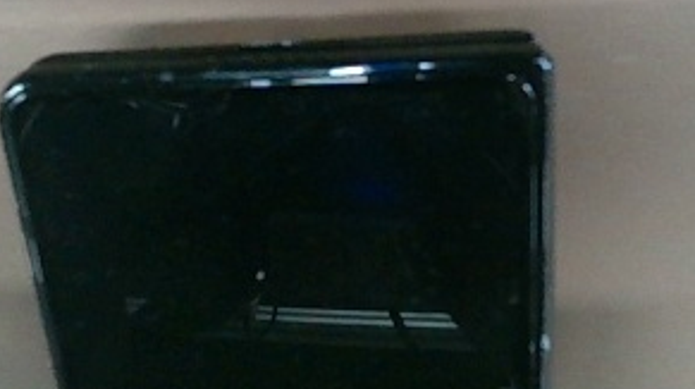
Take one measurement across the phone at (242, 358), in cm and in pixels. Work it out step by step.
True size ~ 7.0 cm
Opposite edges: (56, 368), (545, 343)
Size in pixels = sqrt((545 - 56)**2 + (368 - 343)**2) = 490 px
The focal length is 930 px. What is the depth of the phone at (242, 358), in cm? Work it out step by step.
Depth = focal length * true size / size in pixels = 930 * 7.0 / 490 = 13.3 cm
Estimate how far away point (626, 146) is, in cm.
15.5
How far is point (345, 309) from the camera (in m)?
0.127
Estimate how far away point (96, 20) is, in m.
0.149
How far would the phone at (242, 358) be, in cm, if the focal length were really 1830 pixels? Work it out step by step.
Depth = focal length * true size / size in pixels = 1830 * 7.0 / 490 = 26.1 cm
